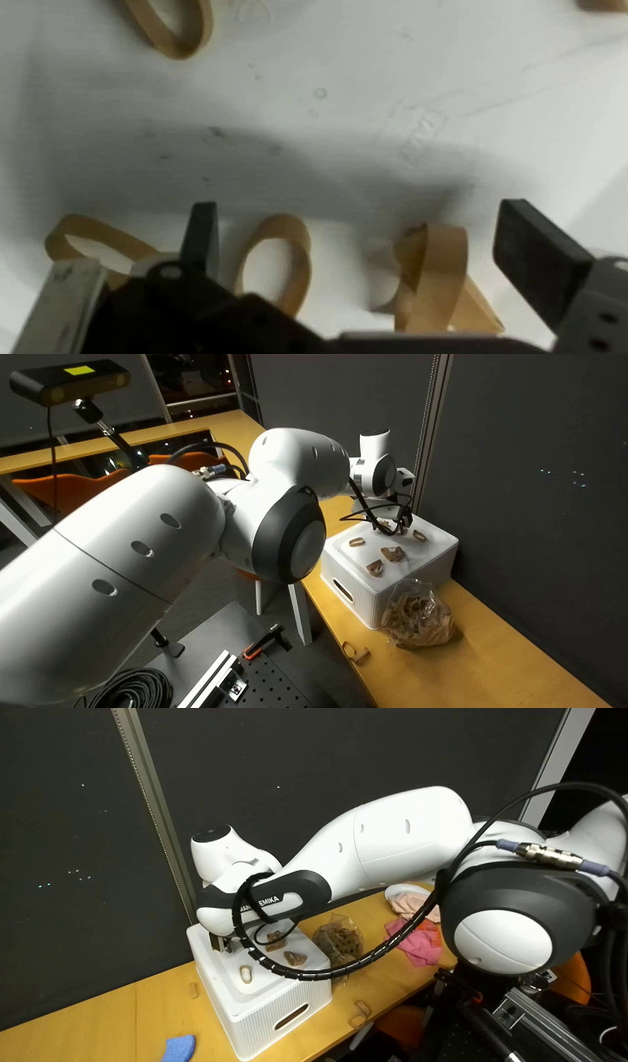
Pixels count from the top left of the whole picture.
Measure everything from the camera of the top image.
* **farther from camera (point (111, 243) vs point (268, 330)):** point (111, 243)
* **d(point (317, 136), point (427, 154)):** 1.4 in
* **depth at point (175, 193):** 7.3 in
